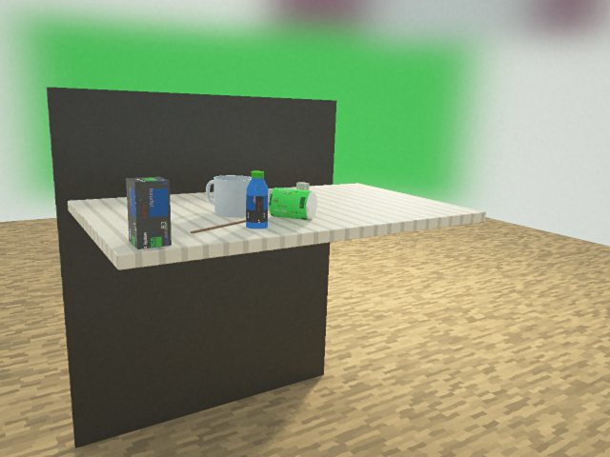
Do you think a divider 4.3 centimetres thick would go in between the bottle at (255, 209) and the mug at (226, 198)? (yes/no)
Yes.
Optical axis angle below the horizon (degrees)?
13°.
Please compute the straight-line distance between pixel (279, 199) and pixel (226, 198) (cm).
13.4 centimetres.
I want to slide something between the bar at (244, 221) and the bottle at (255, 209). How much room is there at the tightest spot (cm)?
2.6 centimetres.
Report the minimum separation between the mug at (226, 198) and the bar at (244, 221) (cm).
3.6 centimetres.
